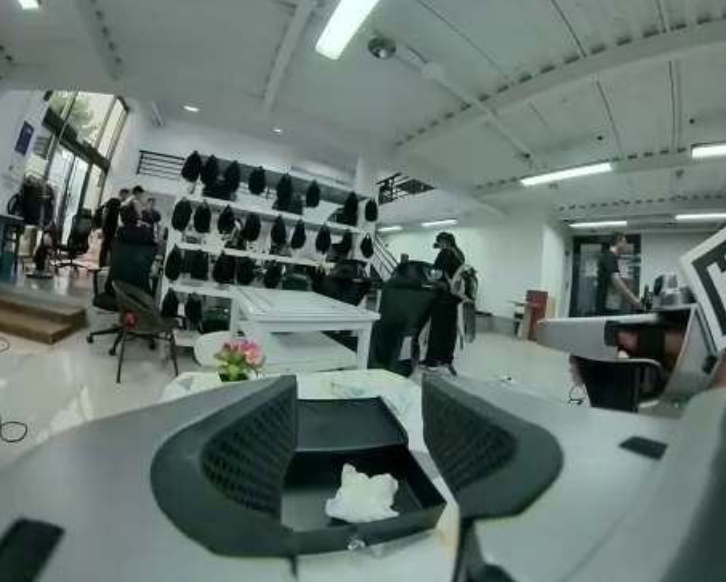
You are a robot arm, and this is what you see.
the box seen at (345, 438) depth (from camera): 0.37 m.
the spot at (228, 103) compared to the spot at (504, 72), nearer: The spot at (504, 72).
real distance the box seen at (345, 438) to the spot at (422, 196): 5.21 m.
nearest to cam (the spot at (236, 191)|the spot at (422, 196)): The spot at (236, 191).
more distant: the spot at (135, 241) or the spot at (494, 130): The spot at (494, 130).
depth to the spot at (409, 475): 0.34 m.
